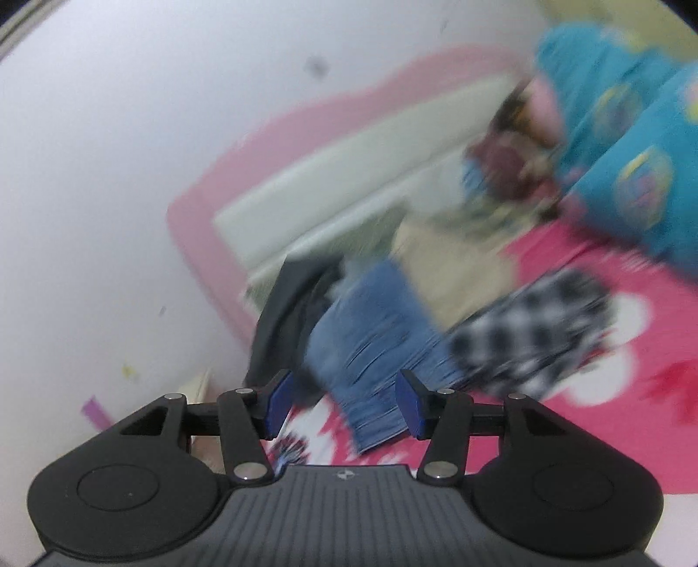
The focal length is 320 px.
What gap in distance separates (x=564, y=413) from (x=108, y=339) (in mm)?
1178

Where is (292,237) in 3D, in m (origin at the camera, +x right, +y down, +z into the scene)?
(-0.147, -0.165, 0.865)

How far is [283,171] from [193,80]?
1.537 ft

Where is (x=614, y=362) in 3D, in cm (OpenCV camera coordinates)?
(32.1, 7.7, 28.6)

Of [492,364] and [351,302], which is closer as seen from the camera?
[492,364]

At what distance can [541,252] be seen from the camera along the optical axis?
1.867ft

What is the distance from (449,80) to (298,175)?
2.130 ft

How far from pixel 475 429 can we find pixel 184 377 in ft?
3.480

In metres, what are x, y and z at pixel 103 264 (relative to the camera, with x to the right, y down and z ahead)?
(-0.768, -0.108, 0.814)

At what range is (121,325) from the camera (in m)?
0.865

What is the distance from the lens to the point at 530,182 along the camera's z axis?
2.454 feet

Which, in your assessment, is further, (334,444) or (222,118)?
(222,118)

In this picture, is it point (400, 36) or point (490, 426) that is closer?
point (490, 426)

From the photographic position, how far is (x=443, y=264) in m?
0.542

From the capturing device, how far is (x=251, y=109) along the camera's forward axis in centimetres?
84.5

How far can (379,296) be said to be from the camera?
1.515 ft

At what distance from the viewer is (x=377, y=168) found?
0.880 m

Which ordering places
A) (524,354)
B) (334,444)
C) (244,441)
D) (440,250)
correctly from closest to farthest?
(244,441) < (524,354) < (334,444) < (440,250)

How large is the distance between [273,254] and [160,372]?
1.821ft

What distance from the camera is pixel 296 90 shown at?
0.862 metres

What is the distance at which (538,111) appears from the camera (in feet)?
1.772

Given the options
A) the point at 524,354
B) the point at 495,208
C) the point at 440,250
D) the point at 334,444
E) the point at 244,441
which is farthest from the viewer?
the point at 495,208

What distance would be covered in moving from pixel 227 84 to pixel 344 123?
1.321 ft
